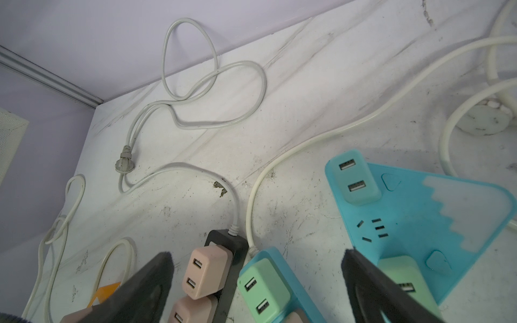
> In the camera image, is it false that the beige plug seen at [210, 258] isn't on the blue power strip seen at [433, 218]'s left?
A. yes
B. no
A
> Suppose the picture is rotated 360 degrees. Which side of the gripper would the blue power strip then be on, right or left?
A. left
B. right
B
